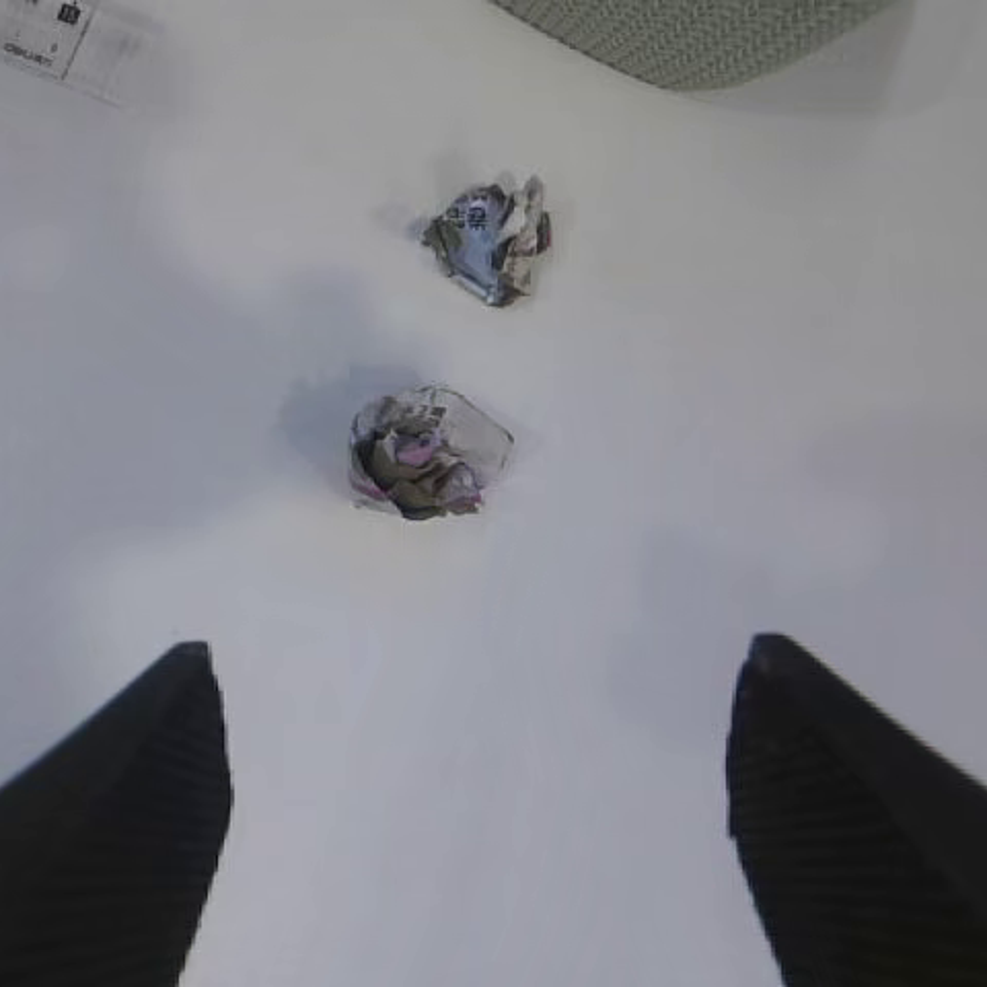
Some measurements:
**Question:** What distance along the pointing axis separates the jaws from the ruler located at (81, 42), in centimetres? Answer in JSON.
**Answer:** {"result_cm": 22.3}

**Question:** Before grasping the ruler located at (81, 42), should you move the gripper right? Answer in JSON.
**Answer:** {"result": false}

